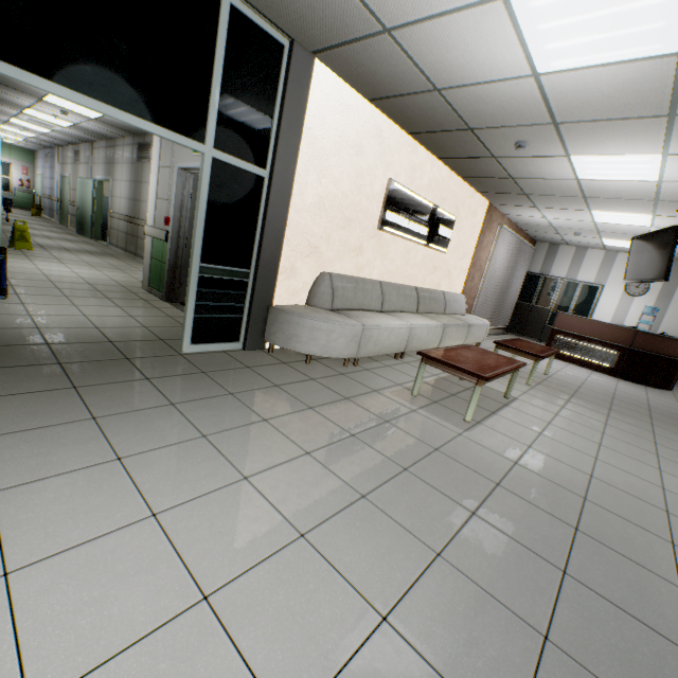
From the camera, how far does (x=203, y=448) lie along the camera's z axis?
84.7 inches

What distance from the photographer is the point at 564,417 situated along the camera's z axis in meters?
4.31

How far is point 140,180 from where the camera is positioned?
9250mm

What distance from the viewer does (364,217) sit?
5004 mm

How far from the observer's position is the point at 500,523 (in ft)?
6.80

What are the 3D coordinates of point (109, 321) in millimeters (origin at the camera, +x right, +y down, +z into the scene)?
(-2775, -211, 4102)

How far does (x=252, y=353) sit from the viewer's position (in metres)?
4.11

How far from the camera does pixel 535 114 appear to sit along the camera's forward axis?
3756mm

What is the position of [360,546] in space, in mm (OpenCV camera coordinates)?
(108, 1029, 1684)

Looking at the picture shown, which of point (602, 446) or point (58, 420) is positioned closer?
point (58, 420)

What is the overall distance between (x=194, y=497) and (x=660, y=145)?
223 inches

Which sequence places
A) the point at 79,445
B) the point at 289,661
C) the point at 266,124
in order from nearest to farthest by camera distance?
the point at 289,661, the point at 79,445, the point at 266,124

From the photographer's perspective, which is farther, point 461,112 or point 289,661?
point 461,112

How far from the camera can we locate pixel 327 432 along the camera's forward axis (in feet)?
8.79

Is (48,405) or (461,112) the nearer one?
(48,405)

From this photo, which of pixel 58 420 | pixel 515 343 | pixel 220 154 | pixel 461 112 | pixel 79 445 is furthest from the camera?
pixel 515 343

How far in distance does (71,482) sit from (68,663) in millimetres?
867

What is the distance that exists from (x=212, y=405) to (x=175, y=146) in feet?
14.9

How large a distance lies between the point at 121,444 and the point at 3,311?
9.79 feet

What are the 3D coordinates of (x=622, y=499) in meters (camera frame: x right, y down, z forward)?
(2.23, 1.26, 2.67)

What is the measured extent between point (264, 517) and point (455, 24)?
3.79 metres

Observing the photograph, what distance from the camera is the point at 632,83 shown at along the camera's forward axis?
2912 millimetres

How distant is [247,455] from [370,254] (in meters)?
3.95
